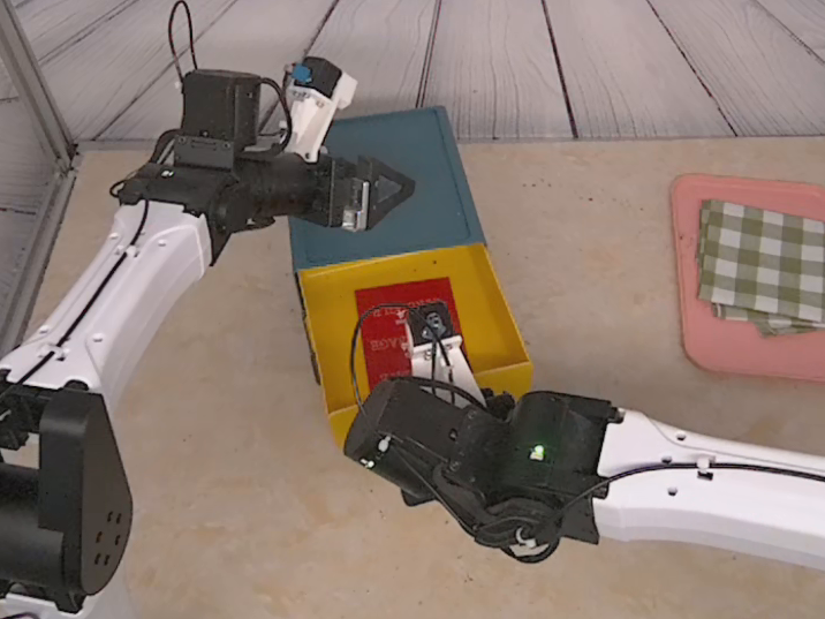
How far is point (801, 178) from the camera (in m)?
1.201
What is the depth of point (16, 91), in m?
1.157
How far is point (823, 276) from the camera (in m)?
1.066
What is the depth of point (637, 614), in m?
0.831
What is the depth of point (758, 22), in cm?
112.6
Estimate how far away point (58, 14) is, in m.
1.106
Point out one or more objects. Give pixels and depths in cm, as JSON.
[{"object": "green checkered cloth", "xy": [771, 271], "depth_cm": 107.5}]
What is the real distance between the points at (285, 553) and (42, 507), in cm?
44.6
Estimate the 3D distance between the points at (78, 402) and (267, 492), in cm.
47.8
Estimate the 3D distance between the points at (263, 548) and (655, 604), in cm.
38.7
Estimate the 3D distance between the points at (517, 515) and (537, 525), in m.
0.013
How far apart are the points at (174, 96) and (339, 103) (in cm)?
50.6
